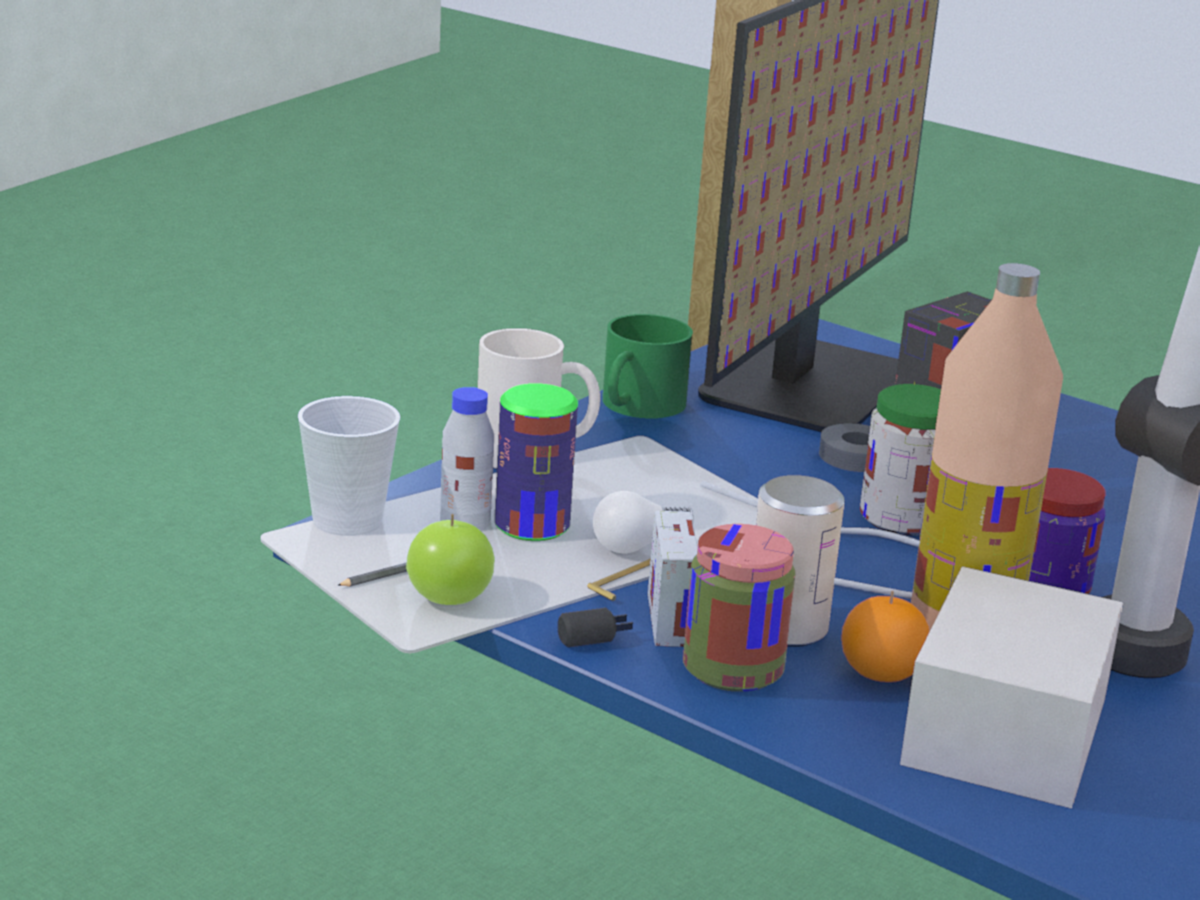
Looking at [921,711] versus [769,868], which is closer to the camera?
[921,711]

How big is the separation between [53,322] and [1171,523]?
3.262 m

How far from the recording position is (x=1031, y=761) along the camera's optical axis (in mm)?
1378

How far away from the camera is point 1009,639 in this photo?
141.9 centimetres

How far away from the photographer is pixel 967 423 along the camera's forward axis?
148.4 centimetres

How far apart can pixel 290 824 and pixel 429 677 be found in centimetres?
43.4

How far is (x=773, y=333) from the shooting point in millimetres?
1928

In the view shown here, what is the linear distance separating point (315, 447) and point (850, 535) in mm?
475

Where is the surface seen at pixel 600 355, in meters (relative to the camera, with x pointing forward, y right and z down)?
(4.351, 0.001, -0.207)

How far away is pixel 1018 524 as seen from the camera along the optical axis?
1512 mm

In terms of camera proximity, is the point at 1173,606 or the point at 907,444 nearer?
the point at 1173,606

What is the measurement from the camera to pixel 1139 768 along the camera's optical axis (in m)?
1.434

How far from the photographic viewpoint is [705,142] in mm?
4180

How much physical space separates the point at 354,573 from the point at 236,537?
187.5cm

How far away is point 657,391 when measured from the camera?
6.416ft

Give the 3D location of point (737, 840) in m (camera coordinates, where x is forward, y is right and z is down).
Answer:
(2.719, 0.188, 0.534)

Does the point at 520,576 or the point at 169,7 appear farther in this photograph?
the point at 169,7
